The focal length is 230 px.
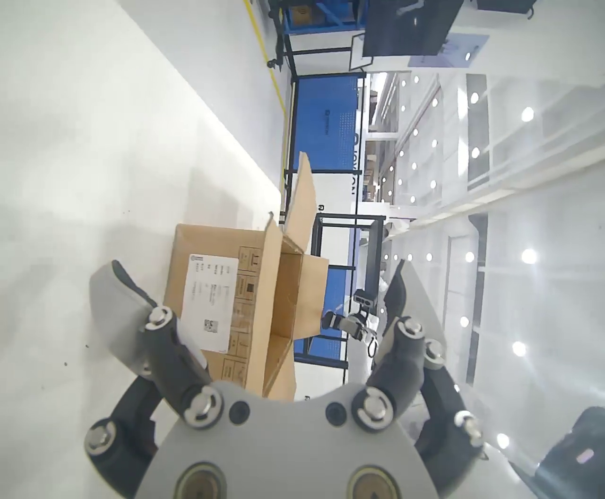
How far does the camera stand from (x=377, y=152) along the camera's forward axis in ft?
18.54

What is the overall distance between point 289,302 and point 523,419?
5.08 meters

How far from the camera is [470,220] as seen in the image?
14.812 ft

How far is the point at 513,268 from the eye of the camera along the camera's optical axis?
369.5cm

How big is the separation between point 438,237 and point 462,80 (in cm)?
313.9

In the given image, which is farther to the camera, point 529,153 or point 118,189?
point 529,153

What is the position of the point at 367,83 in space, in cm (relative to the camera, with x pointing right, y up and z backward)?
(116.7, 251.8, -324.1)

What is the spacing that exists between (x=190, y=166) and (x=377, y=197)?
6.11 meters

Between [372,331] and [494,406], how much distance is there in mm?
4990

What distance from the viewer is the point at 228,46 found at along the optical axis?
4.913 feet

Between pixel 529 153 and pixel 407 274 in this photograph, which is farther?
pixel 529 153

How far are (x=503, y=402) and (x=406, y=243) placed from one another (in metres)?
3.88

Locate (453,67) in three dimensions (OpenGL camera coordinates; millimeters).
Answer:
(2279, 2574, -2906)

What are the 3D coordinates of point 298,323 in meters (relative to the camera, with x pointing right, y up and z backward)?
(0.023, -0.182, -0.585)

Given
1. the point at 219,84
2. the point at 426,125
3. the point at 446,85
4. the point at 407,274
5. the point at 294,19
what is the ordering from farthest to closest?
the point at 426,125, the point at 446,85, the point at 294,19, the point at 219,84, the point at 407,274

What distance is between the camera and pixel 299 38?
2676 mm

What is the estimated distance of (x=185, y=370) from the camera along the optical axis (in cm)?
6.8

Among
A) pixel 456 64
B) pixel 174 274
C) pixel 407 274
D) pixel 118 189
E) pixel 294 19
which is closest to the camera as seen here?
pixel 407 274

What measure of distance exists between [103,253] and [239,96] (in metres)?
2.00

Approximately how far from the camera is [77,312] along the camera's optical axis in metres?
0.20

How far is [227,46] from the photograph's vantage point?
1.49 m

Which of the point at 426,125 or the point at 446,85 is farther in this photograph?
the point at 426,125

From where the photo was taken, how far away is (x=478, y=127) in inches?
155.88
